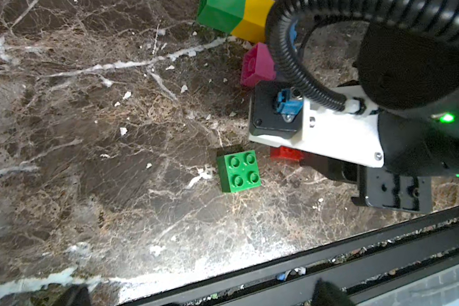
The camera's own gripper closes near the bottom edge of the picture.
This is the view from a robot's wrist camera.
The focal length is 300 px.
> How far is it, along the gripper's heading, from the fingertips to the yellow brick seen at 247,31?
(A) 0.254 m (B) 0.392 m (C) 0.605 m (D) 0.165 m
(A)
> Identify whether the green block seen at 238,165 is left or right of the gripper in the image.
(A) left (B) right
(B)
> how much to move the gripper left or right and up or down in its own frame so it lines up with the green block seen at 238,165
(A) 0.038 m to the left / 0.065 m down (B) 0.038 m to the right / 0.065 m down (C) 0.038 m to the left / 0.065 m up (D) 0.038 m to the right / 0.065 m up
(B)
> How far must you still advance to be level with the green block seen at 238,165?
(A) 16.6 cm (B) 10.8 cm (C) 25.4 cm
(A)
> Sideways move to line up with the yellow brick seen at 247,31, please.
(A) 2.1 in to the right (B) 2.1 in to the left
(A)
